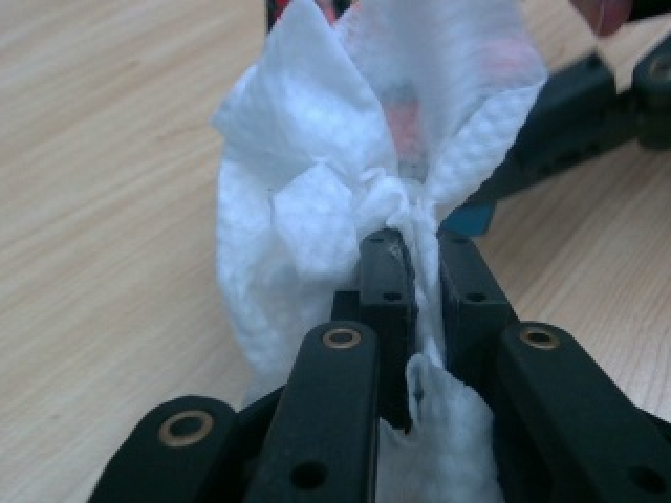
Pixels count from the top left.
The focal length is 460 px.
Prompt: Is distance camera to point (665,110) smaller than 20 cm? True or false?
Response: true

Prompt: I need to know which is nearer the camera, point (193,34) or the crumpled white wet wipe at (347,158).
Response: crumpled white wet wipe at (347,158)

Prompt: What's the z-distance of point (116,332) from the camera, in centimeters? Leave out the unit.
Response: 16

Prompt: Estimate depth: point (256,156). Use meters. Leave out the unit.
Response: 0.11

